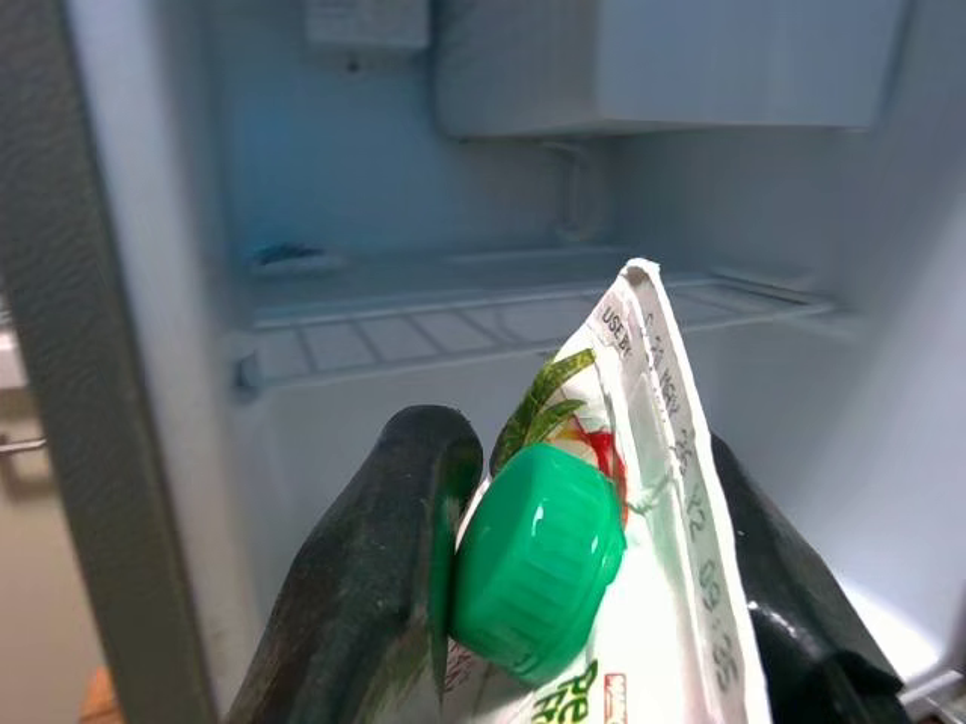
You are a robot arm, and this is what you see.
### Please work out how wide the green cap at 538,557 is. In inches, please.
0.7 inches

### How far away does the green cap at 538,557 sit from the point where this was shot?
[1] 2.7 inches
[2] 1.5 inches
1

